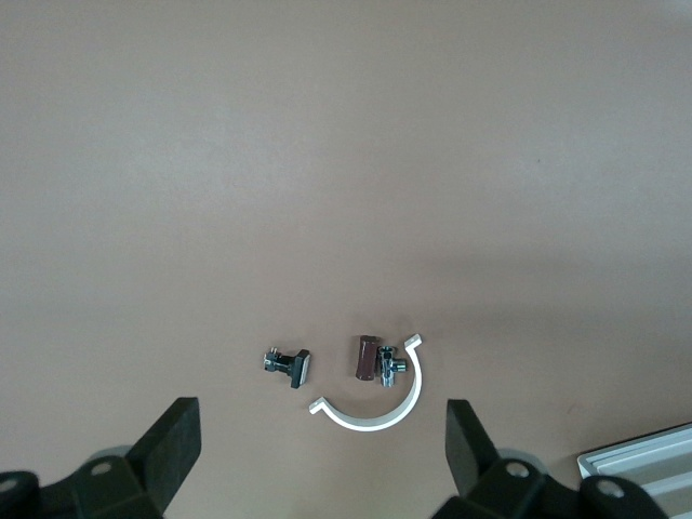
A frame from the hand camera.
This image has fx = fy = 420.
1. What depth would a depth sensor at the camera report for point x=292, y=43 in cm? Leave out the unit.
57.1
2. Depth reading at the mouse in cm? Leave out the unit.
mouse not found
